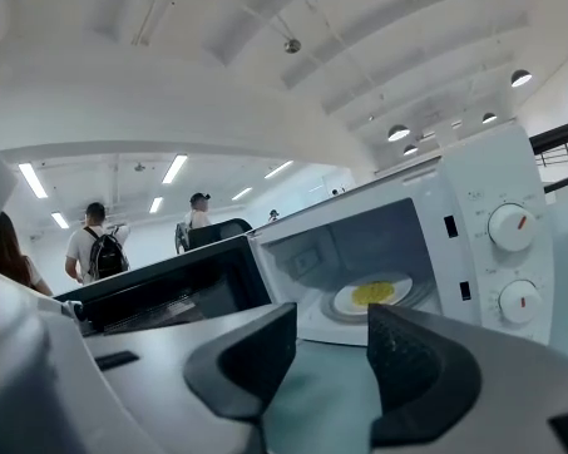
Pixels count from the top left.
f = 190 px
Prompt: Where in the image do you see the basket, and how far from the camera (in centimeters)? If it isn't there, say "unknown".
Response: unknown

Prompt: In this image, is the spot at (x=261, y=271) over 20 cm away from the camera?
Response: yep

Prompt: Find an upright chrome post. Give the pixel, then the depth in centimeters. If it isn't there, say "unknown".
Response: unknown

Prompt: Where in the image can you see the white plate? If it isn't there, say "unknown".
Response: (x=345, y=304)

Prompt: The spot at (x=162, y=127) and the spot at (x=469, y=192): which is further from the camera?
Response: the spot at (x=162, y=127)

